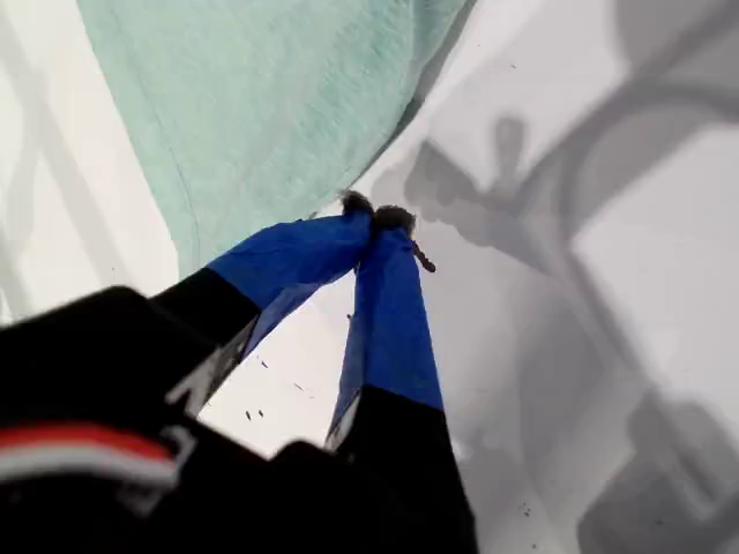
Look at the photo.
Prompt: Check: the fabric at (266, 103) nearer than 17 cm to camera? (Y/N)
Response: N

Prompt: From where the camera stands, is pixel (295, 95) or pixel (66, 144) closer?
Response: Pixel (295, 95)

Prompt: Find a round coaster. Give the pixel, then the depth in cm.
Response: I can't answer that: there isn't a round coaster in the photo.

Prompt: Can you measure pixel (685, 458) to pixel (634, 255)?
Response: 6.0 cm

